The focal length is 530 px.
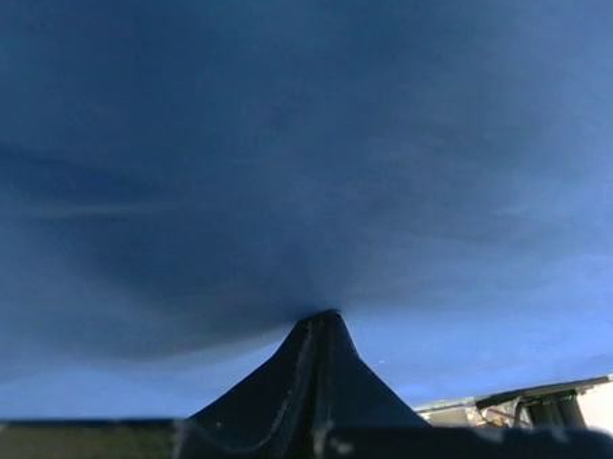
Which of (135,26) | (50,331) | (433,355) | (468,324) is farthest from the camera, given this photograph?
(433,355)

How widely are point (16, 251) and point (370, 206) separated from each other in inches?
2.16

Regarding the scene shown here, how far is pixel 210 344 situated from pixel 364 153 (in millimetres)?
86

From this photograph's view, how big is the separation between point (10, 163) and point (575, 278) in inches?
5.86

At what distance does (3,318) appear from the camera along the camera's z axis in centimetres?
10.0

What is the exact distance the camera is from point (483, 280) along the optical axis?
14.1 centimetres

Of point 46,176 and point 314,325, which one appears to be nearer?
point 46,176

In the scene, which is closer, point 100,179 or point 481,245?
point 100,179

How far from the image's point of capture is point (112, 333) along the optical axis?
120 mm

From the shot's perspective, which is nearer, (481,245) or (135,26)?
(135,26)

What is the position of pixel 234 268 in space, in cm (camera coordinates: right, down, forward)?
(-1.4, 0.8, 10.3)

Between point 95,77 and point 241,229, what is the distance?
38mm

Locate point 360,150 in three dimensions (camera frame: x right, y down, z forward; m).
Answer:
(0.008, -0.011, 0.075)

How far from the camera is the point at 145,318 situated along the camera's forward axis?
11.7 centimetres

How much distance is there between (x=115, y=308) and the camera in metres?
0.11

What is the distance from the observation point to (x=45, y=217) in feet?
0.25

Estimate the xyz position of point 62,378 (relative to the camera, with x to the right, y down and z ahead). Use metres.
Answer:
(-0.063, 0.039, 0.140)

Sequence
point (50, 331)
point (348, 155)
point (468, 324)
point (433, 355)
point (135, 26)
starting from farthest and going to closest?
1. point (433, 355)
2. point (468, 324)
3. point (50, 331)
4. point (348, 155)
5. point (135, 26)

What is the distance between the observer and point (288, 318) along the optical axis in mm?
140

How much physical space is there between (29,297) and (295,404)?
0.166ft

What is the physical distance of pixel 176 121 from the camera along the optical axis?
6.3 centimetres

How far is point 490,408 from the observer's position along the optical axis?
59.3 centimetres

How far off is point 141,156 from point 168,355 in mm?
88
